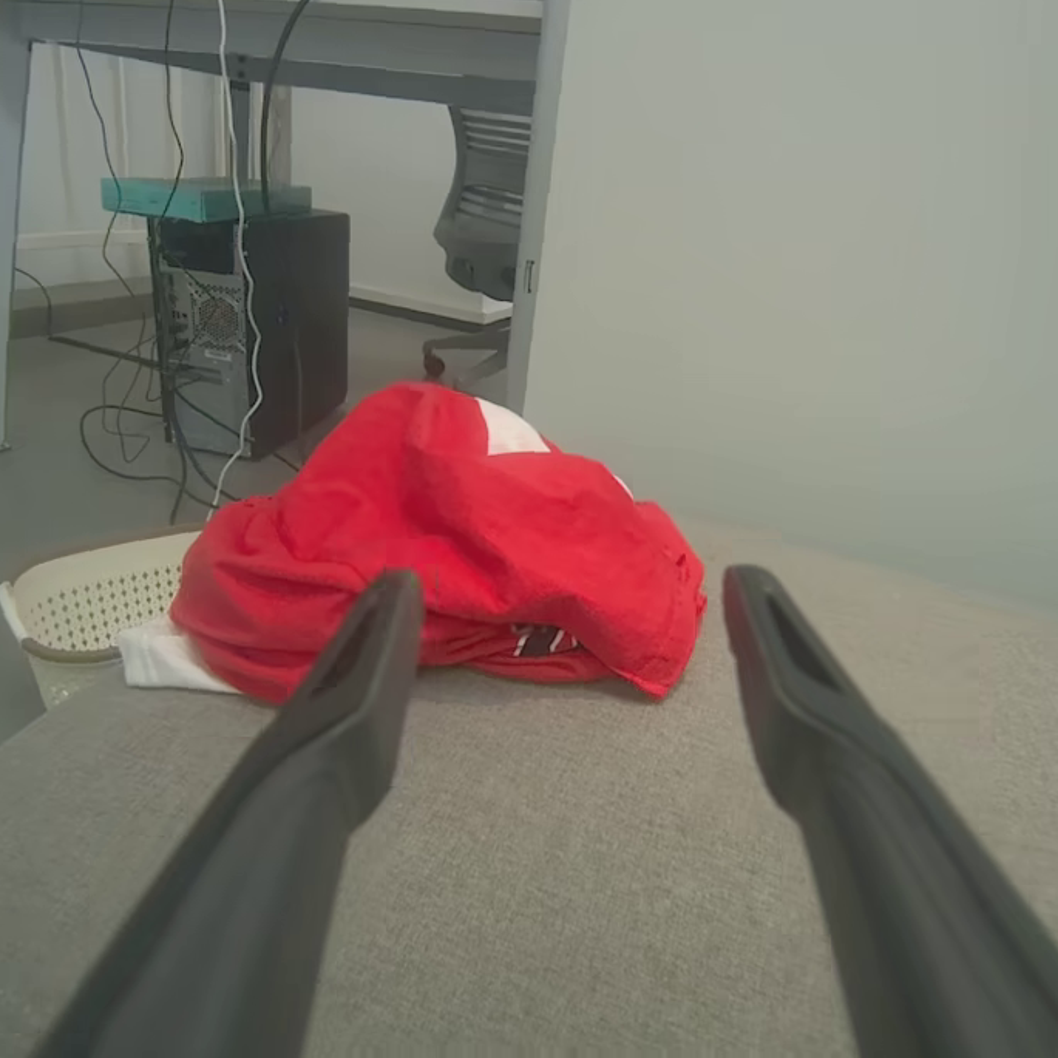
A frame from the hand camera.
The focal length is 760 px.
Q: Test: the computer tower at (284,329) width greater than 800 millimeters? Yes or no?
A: No.
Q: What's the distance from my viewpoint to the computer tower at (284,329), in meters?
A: About 1.445 meters.
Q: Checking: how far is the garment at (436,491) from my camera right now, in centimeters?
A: About 33.7 centimeters.
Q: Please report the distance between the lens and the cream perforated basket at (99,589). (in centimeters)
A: About 87.7 centimeters.
